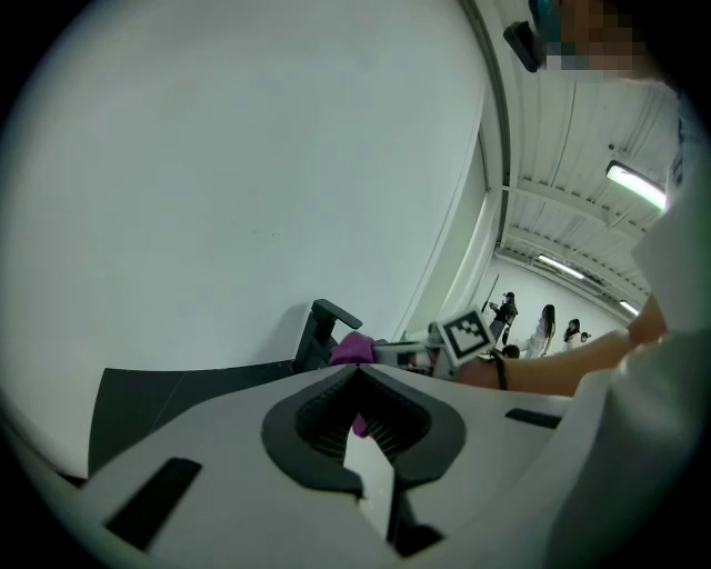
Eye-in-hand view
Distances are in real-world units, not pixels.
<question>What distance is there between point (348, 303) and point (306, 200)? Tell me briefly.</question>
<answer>The distance is about 10.8 inches.</answer>
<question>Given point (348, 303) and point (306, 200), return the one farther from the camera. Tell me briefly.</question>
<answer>Point (348, 303) is deeper.</answer>
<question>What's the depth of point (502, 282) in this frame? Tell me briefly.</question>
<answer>137.0 inches or so.</answer>
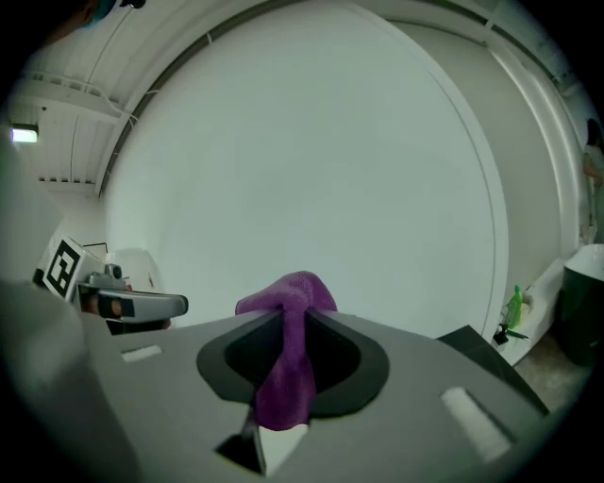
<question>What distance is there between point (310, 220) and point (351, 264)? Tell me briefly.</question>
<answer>The distance is about 6.3 inches.</answer>
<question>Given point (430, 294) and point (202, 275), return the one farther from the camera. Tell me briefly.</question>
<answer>Point (202, 275) is deeper.</answer>
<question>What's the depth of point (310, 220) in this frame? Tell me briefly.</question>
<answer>14.8 inches or so.</answer>
